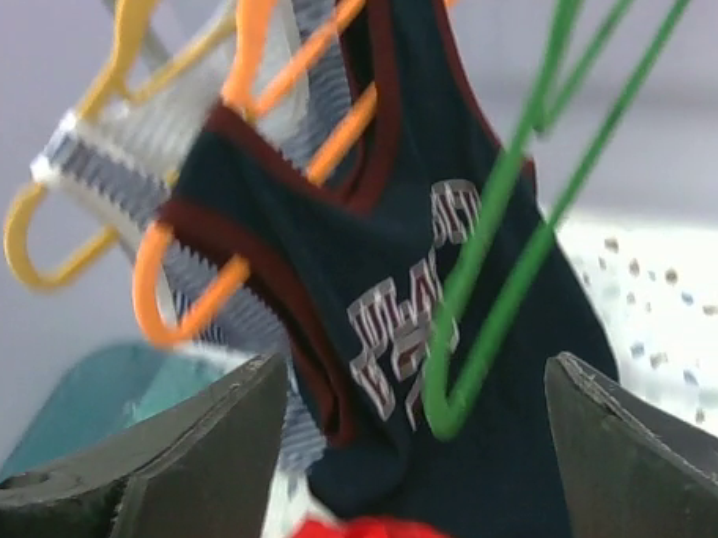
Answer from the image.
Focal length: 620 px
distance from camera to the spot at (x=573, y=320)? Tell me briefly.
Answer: The z-distance from the camera to the spot at (x=573, y=320) is 58.6 cm.
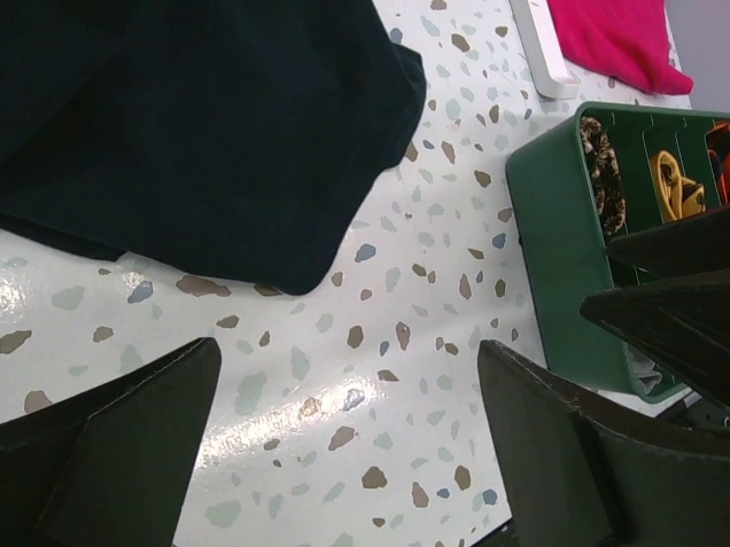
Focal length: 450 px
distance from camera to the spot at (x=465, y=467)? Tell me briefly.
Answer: The z-distance from the camera to the spot at (x=465, y=467) is 34.2 cm.
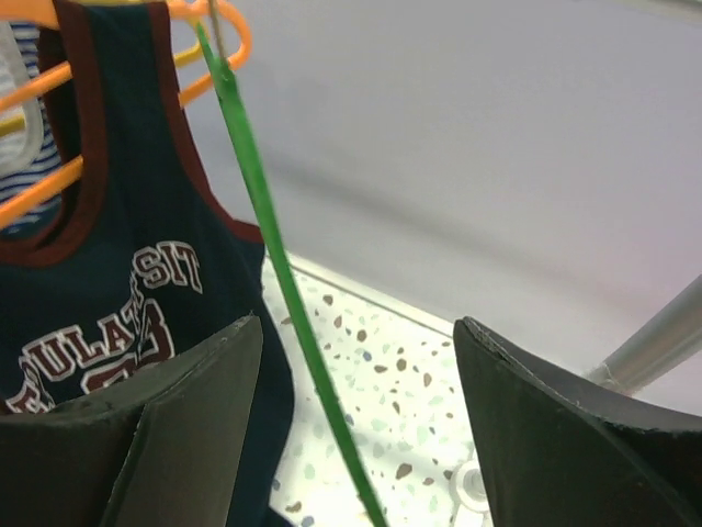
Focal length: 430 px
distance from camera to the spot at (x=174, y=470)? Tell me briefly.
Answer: The z-distance from the camera to the spot at (x=174, y=470) is 8.0 cm.
